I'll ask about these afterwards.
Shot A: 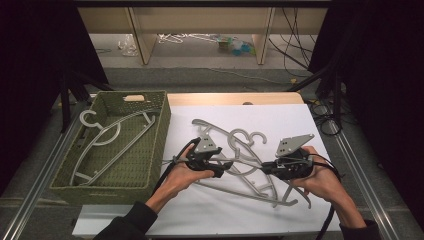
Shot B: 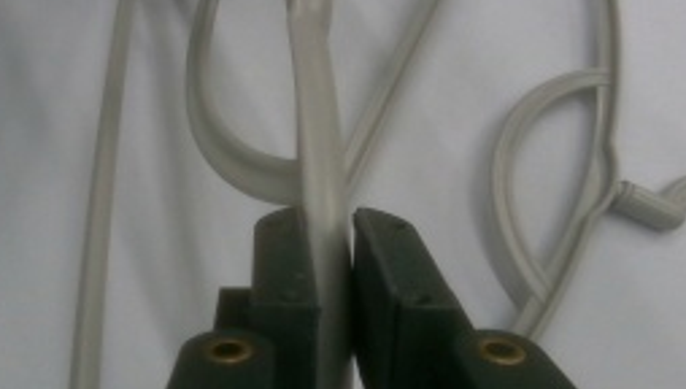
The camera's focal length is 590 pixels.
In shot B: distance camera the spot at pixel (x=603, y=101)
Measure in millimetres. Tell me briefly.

Roughly 278 mm from the viewpoint.

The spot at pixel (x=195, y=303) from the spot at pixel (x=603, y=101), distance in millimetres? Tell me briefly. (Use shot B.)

Best guess: 199 mm.

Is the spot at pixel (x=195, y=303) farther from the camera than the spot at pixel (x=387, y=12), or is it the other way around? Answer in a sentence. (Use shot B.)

The spot at pixel (x=387, y=12), it's more distant.

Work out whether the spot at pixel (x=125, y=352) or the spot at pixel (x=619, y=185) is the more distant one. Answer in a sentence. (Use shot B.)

The spot at pixel (x=619, y=185) is further.

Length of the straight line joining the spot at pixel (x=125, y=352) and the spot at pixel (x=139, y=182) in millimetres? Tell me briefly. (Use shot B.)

Best guess: 71 mm.

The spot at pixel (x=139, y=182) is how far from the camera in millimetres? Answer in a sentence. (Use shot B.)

It's 238 mm away.

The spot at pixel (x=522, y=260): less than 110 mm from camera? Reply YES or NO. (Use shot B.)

NO

